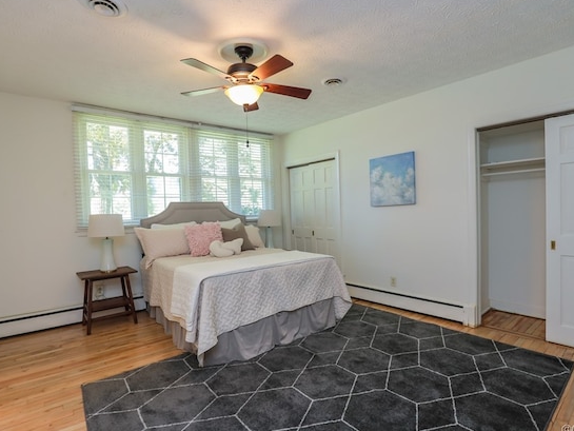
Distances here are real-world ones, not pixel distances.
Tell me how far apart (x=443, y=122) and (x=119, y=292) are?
424cm

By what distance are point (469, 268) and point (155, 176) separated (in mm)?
3882

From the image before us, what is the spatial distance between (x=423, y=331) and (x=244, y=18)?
122 inches

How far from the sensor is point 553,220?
9.23 ft

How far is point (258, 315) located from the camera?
110 inches

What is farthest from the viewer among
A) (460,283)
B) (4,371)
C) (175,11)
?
(460,283)

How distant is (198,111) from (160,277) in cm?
208

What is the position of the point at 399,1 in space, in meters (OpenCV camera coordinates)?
(0.69, -1.31, 2.00)

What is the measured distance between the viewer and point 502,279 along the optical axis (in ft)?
12.3

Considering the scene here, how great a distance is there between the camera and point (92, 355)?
2.87 meters

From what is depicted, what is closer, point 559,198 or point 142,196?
point 559,198

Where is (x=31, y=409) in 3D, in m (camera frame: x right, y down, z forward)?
(-1.64, 1.24, 2.09)

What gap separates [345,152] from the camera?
4.49m

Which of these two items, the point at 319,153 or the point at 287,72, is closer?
the point at 287,72

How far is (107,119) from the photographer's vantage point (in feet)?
13.0

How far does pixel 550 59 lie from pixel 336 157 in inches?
96.8

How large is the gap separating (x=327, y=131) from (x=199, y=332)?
11.0ft

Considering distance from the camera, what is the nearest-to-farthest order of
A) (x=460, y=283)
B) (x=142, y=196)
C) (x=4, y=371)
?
(x=4, y=371) → (x=460, y=283) → (x=142, y=196)

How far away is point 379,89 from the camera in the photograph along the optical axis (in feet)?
11.4

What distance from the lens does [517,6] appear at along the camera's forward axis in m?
2.08

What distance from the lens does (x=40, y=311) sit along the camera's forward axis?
11.6ft

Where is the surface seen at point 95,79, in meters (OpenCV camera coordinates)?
(-1.78, -1.26, 3.06)
